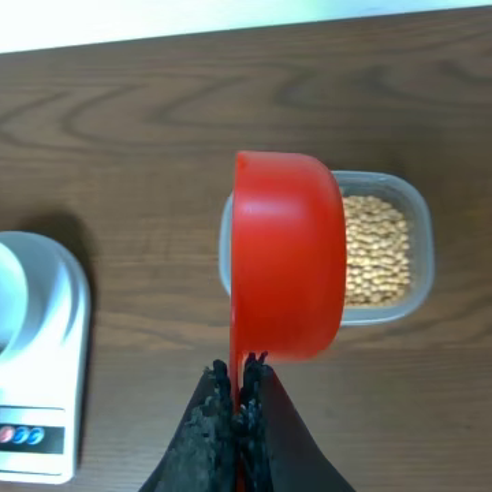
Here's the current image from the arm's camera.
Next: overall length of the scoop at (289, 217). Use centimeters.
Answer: 5.2 centimeters
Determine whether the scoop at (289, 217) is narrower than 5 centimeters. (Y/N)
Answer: Y
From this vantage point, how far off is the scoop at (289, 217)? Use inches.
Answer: 4.0 inches
